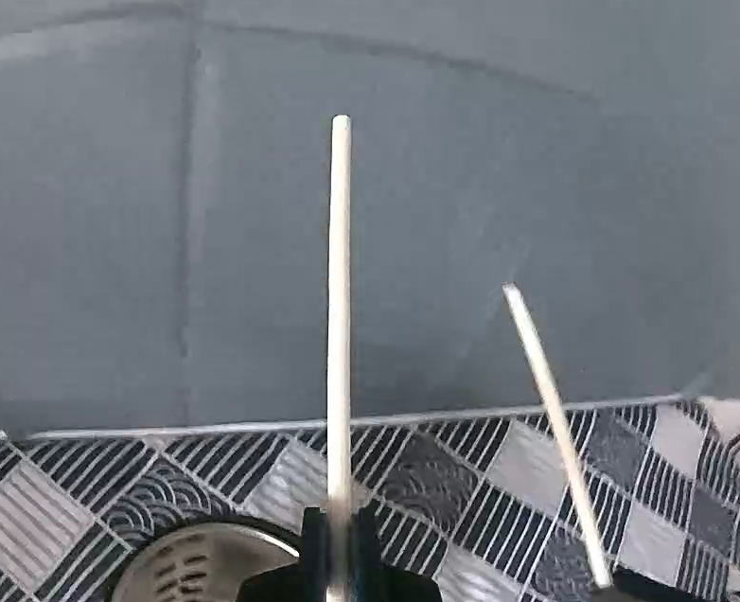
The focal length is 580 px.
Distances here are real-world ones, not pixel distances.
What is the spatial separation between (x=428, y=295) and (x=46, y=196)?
0.24 m

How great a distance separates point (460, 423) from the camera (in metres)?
0.51

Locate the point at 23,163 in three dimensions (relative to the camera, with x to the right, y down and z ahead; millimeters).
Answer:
(-163, -71, 238)

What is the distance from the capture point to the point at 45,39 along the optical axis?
0.657 feet

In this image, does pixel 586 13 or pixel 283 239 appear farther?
pixel 283 239

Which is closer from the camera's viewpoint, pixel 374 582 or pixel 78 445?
pixel 374 582

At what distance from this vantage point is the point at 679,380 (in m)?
0.58

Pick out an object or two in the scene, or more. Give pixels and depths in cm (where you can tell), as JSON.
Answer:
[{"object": "pale chopstick", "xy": [340, 288]}, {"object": "dark utensil holder", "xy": [184, 600]}, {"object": "grey backdrop", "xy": [239, 49], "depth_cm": 23.2}]

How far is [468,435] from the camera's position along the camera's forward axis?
19.75 inches

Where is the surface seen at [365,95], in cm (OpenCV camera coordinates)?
(-0.1, -9.8, 26.4)

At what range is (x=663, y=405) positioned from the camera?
608 mm

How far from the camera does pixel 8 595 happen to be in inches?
11.62

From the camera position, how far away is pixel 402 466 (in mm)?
462

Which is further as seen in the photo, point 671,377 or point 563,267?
point 671,377

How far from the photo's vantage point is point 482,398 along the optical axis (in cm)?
50.6

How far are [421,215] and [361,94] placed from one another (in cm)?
8.7

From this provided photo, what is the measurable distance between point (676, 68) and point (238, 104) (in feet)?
0.79

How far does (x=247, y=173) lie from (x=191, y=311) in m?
0.10
